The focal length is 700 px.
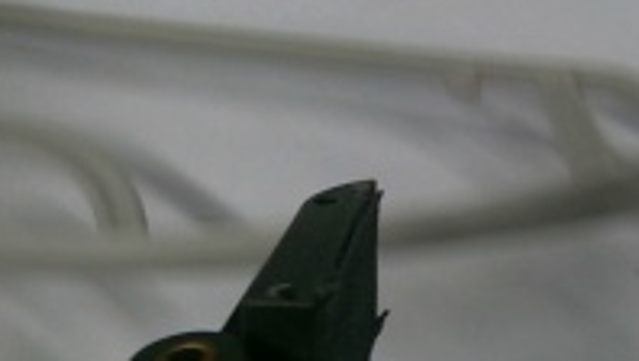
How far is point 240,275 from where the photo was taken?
7.75 inches

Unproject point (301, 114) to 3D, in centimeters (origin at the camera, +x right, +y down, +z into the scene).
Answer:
(-0.4, -2.0, 22.1)

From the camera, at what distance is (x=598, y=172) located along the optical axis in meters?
0.193

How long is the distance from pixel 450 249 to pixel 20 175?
0.129 m

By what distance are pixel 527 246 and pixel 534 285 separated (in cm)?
1.1

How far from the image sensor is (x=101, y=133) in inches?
9.09

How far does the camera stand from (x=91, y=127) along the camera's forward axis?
23.2cm

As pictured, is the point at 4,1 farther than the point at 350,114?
Yes

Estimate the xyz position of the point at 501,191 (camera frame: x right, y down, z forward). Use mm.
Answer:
(52, 3, 196)

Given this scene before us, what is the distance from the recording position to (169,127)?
22.7 centimetres

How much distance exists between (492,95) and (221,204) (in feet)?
0.288

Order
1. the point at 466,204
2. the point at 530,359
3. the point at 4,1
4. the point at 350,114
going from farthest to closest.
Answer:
the point at 4,1 > the point at 350,114 > the point at 466,204 > the point at 530,359

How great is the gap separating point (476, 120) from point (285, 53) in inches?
2.65

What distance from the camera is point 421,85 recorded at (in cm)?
21.9

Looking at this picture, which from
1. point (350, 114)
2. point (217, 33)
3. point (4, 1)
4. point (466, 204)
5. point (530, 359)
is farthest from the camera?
point (4, 1)

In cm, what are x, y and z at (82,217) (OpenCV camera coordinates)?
(-6.6, 1.1, 21.6)

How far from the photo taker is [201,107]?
9.01 inches

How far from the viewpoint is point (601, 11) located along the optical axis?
0.225m

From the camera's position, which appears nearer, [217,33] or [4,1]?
[217,33]

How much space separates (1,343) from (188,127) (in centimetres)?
7.7

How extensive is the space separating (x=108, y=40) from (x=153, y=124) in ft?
0.138

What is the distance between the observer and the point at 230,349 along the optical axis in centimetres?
7.3
